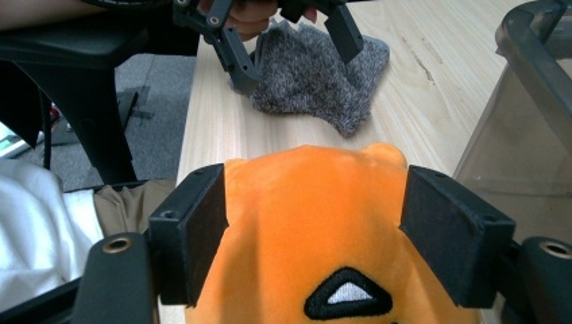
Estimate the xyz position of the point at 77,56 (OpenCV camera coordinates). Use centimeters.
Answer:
(-20.3, -10.3, 28.4)

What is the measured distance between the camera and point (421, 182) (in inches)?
3.34

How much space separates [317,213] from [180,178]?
0.567 ft

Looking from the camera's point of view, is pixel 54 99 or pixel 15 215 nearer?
pixel 15 215

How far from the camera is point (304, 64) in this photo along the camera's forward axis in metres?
0.265

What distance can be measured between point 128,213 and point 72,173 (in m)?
0.989

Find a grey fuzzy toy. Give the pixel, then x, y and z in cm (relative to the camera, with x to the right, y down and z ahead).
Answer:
(317,74), at (2.8, -7.8, 26.3)

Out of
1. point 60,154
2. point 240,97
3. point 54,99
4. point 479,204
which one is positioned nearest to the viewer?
point 479,204

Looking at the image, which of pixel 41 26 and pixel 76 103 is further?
pixel 76 103

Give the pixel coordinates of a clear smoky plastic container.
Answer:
(533,122)

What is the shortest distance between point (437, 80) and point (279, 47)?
176 millimetres

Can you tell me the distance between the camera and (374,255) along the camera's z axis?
0.098 meters

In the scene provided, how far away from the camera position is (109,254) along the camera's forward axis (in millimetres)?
60

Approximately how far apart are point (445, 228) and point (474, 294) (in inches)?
0.61

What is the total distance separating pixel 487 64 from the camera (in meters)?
0.334

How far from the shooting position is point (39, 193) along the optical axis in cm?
29.6

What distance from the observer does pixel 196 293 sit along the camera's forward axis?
7.2 centimetres

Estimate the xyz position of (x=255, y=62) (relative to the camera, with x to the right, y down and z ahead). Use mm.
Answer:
(-30, -100, 295)

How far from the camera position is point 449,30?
1.251 ft
